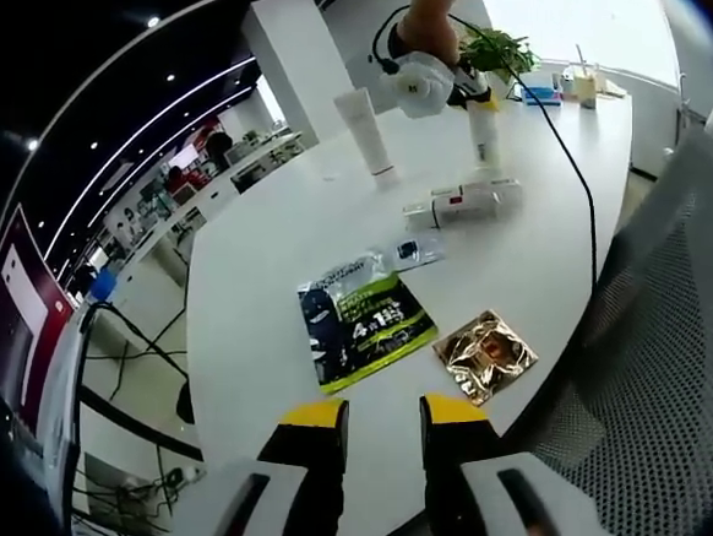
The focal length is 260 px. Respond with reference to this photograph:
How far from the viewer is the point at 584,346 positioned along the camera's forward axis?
0.136m

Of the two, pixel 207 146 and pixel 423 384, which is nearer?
pixel 423 384

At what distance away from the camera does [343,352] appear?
231 millimetres

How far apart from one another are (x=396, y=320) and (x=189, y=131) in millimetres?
6244

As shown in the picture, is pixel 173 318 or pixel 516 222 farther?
pixel 173 318

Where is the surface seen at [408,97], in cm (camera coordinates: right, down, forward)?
(5.1, -18.6, 23.2)

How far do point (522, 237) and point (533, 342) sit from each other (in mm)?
131

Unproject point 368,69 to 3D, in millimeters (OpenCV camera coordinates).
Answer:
(81, -2624, 2677)

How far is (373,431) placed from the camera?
169 mm

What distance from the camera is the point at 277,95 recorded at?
2509mm

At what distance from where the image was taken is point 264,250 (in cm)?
47.3

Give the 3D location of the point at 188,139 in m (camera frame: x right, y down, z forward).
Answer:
(-3.631, -2.743, 4.135)

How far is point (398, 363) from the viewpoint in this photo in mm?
203

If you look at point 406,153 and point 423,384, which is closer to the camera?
point 423,384

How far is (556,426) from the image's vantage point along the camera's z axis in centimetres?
11.1

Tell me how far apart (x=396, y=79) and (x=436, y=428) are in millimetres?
301

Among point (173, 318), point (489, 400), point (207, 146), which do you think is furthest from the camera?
point (207, 146)

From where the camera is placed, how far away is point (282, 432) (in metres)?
0.080

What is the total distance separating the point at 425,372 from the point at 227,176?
9.299 feet

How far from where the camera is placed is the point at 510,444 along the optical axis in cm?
12.0

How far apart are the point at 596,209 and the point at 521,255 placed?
0.493 feet

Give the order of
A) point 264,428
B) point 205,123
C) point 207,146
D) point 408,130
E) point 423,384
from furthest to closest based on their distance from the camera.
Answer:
point 205,123 → point 207,146 → point 408,130 → point 264,428 → point 423,384

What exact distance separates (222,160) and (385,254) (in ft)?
13.649
